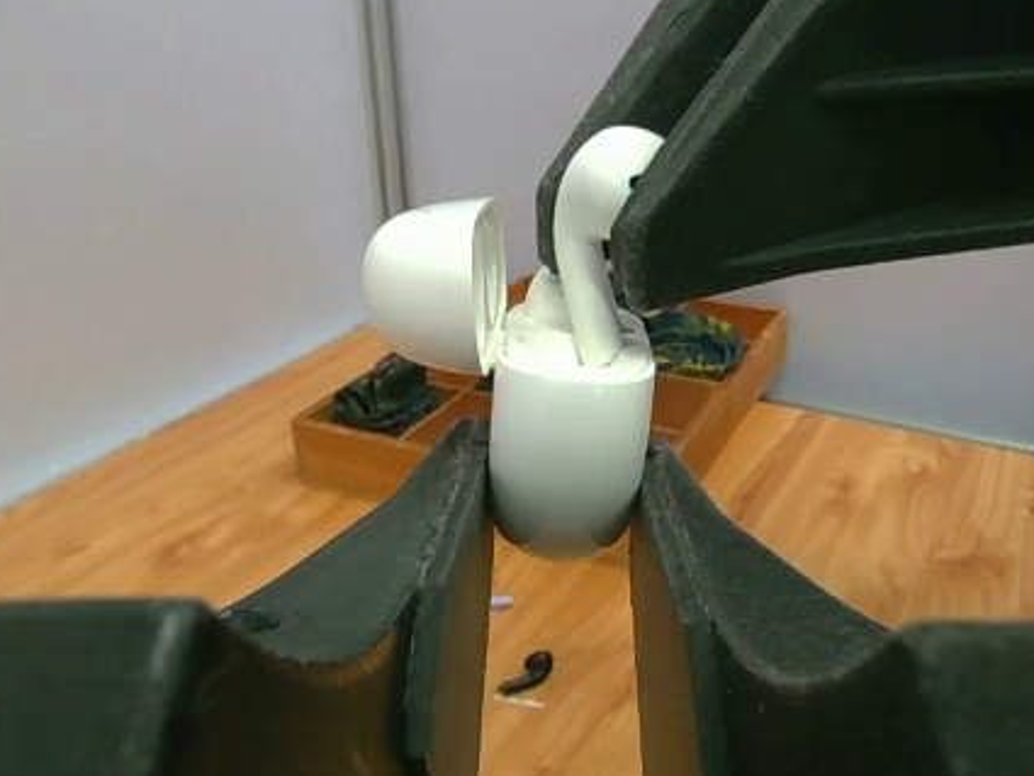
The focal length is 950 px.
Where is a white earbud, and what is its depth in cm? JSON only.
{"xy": [592, 203], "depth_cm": 12.1}
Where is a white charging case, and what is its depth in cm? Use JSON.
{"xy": [570, 434], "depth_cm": 11.3}
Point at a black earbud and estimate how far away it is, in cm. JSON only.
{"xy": [529, 672], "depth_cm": 48.5}
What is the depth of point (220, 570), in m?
0.576
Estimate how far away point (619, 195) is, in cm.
11.9
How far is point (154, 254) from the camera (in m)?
0.765
